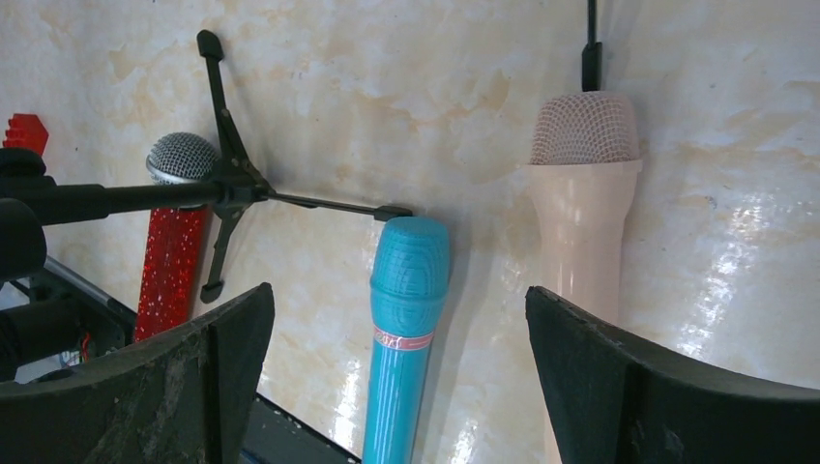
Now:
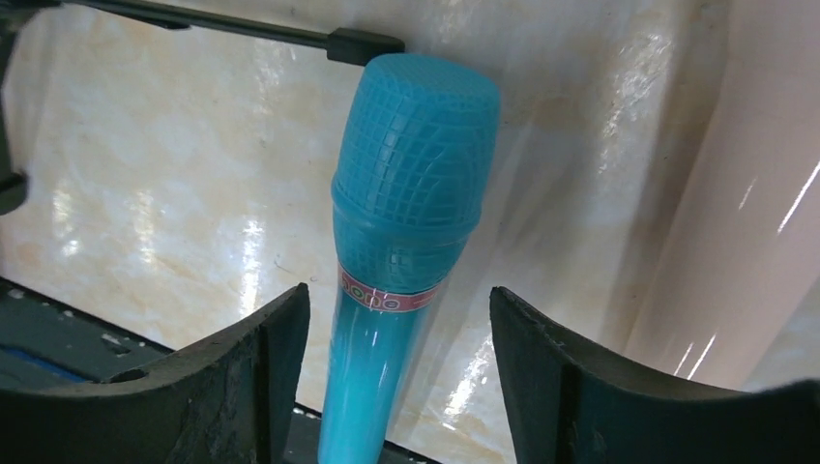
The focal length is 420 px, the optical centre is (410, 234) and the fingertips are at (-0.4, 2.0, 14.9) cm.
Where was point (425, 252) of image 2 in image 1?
[408, 309]
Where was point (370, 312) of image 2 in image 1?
[387, 350]
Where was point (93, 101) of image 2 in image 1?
[266, 242]
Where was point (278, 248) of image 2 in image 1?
[348, 327]
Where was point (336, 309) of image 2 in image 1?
[371, 352]
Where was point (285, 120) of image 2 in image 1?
[356, 249]
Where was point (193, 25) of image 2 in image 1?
[319, 206]
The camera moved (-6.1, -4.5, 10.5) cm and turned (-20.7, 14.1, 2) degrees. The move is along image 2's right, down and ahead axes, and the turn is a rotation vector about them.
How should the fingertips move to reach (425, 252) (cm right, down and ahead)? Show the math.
Match in image 1: (408, 309)
Lens distortion: small
Without the rotation = (408, 309) rotated by (20.7, -14.1, -2) degrees = (301, 157)
Disparity in x = 301 - 425 = -124 px
Pixels from centre = 301 - 410 = -109 px
Depth = (focal length * move right - pixels from centre * move ahead) / disparity = (420 * (-6.1) - (-109) * 10.5) / (-124) = (-2562 - (-1144.5)) / (-124) = -1417.5 / (-124) = 11.4 cm
Right of the camera = (x - centre x) * depth / focal length = (425 - 410) * 11.4 / 420 = 0.4 cm
Down from the camera = (y - centre y) * depth / focal length = (252 - 234) * 11.4 / 420 = 0.5 cm
From the fingertips = (right, down, depth) - fingertips = (0.4, 0.5, 11.4) - (-0.4, 2.0, 14.9) = (0.8, -1.5, -3.5) cm
Is that point where the fingertips would close? no
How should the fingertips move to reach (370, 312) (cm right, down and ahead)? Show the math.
Match in image 1: (387, 350)
Lens distortion: small
Without the rotation = (387, 350) rotated by (20.7, -14.1, -2) degrees = (283, 199)
Disparity in y = 199 - 312 = -113 px
Pixels from centre = 199 - 234 = -35 px
Depth = (focal length * move down - pixels from centre * move ahead) / disparity = (420 * (-4.5) - (-35) * 10.5) / (-113) = (-1890 - (-367.5)) / (-113) = -1522.5 / (-113) = 13.5 cm
Right of the camera = (x - centre x) * depth / focal length = (370 - 410) * 13.5 / 420 = -1.3 cm
Down from the camera = (y - centre y) * depth / focal length = (312 - 234) * 13.5 / 420 = 2.5 cm
From the fingertips = (right, down, depth) - fingertips = (-1.3, 2.5, 13.5) - (-0.4, 2.0, 14.9) = (-0.9, 0.5, -1.4) cm
Is that point where the fingertips would close? yes
